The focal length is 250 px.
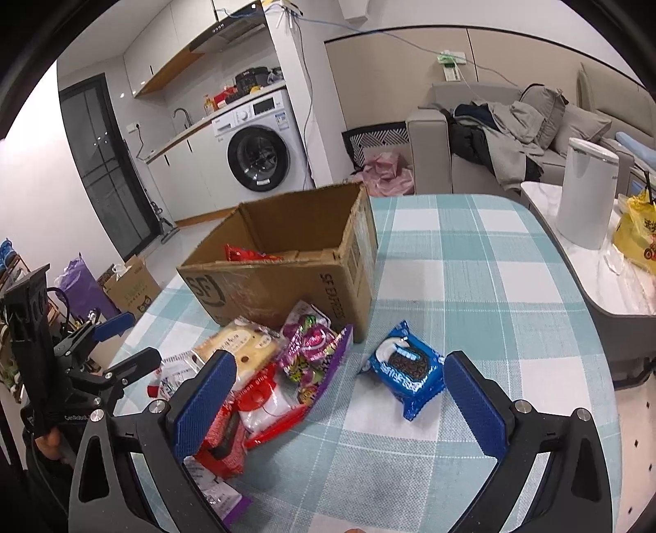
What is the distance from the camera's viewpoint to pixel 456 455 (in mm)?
163

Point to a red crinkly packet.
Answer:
(246, 254)

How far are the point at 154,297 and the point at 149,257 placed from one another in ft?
4.186

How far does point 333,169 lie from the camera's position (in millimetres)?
1949

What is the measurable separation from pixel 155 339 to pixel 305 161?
1861 millimetres

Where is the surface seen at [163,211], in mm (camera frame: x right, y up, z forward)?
(-2211, 905, 2489)

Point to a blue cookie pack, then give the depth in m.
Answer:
(408, 369), 0.211 m

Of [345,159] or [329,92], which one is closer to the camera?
[329,92]

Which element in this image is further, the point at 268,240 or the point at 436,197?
the point at 436,197

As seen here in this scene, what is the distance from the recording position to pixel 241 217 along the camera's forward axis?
0.407 meters

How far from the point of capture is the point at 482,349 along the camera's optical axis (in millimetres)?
234

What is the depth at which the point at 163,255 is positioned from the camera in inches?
87.19

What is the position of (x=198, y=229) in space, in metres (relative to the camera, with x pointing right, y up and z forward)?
(-1.568, 0.600, 2.425)

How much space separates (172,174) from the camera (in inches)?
83.87

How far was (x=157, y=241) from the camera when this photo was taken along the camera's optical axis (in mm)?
2487

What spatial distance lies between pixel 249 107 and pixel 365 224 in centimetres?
194.3

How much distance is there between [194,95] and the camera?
1.824 meters

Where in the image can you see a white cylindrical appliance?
(586, 193)

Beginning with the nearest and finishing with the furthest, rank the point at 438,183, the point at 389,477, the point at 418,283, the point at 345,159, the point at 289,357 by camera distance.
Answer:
the point at 389,477
the point at 289,357
the point at 418,283
the point at 438,183
the point at 345,159

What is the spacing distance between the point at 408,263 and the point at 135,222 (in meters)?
3.199
